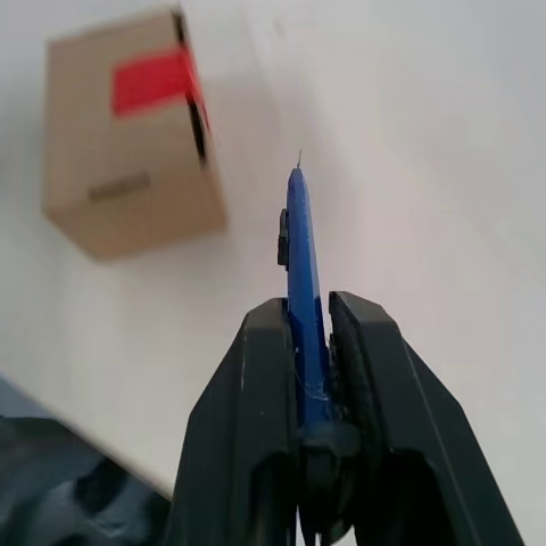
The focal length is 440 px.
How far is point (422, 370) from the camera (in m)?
0.068
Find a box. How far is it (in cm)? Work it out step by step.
Location: (132, 182)
Endpoints: (45, 155), (206, 119)
Size in the image = √((206 − 45)² + (155 − 119)²) = 165 px
Actual size ≈ 9.1 cm
Depth = focal length × actual size / size in the image = 440 × 9.1 / 165 = 24.3 cm
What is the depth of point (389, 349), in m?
0.070
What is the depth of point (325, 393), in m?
0.070
